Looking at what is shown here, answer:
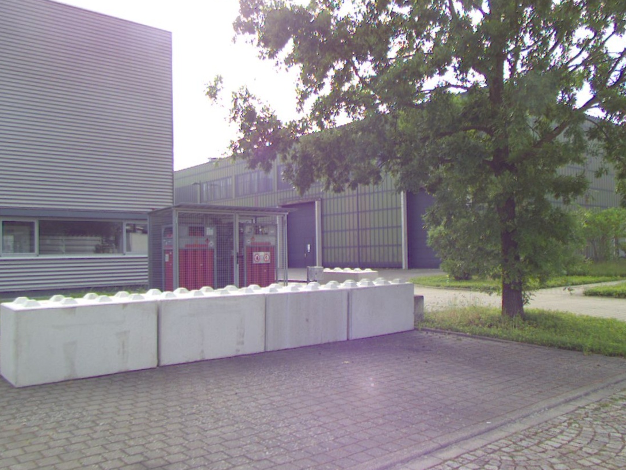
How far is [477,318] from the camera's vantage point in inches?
412

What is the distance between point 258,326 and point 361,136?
11.1 ft

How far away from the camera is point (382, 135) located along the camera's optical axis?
1135cm

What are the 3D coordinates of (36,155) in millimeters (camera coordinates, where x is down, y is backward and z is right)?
(-2223, -16261, -8054)

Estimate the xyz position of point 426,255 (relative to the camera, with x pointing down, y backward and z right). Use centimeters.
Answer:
(122, -3628, 706)

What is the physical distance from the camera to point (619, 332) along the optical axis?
8.90 m

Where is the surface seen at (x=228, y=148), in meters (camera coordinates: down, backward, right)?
(-1.49, -10.23, -1.54)

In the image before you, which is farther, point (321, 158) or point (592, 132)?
point (592, 132)

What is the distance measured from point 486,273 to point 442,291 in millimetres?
9018

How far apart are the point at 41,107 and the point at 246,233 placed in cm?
804

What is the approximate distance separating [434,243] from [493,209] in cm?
1401

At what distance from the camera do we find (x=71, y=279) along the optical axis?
16.8m

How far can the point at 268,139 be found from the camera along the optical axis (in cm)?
1029

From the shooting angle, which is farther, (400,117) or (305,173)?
(400,117)

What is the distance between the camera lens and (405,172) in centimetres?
904

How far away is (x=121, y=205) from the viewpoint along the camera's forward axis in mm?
17916

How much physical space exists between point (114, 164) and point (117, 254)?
2.75m

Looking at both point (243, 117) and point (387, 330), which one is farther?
point (243, 117)

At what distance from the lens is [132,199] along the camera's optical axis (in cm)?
1819

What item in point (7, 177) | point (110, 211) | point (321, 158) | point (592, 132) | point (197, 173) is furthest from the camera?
point (197, 173)

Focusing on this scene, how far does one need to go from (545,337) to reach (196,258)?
719 centimetres

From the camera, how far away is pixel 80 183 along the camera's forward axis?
17.1 metres

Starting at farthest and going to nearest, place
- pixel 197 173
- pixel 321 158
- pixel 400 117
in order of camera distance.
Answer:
pixel 197 173 → pixel 400 117 → pixel 321 158
